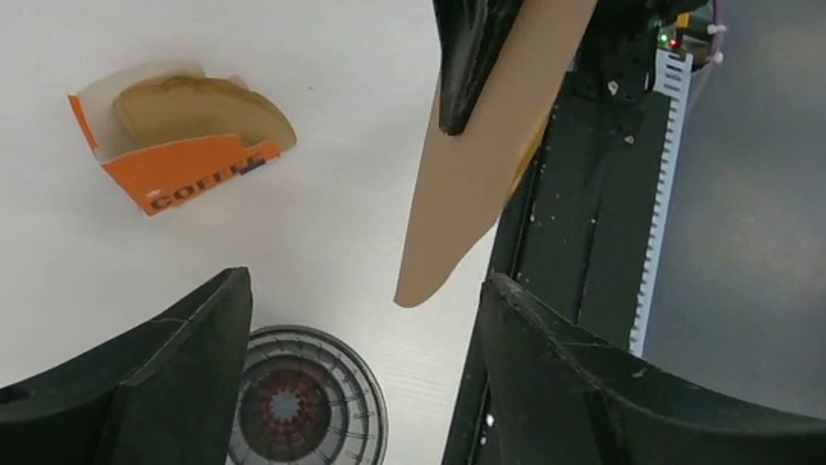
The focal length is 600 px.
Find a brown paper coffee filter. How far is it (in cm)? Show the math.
Position in the image: (169, 109)
Edges: (114, 108), (281, 113)
Size in pixels = sqrt((281 - 114)^2 + (113 - 108)^2) = 167 px
True size ≈ 13.3 cm
Distance = focal length * true size / size in pixels = 600 * 13.3 / 167 = 47.8 cm
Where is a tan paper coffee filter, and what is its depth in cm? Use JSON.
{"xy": [467, 169], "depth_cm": 18.7}
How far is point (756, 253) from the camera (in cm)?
56.8
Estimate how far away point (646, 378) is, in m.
0.08
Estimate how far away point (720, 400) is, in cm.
7.5
